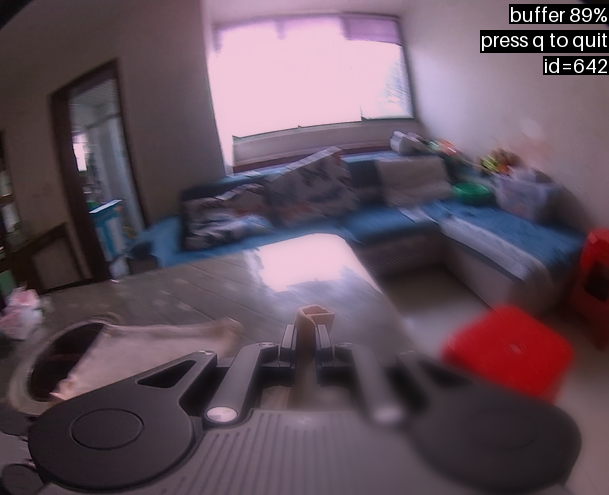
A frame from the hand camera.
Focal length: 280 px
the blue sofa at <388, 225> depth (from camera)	1.68 meters
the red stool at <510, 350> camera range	0.50 meters
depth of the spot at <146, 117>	1.80 meters
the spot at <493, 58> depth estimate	1.33 meters
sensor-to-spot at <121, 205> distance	3.36 meters
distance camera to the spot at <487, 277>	1.26 meters
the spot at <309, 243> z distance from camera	0.69 meters
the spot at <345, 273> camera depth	0.53 meters
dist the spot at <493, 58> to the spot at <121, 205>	4.58 meters
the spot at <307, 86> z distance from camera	2.53 meters
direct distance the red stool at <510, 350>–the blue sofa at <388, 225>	1.26 meters
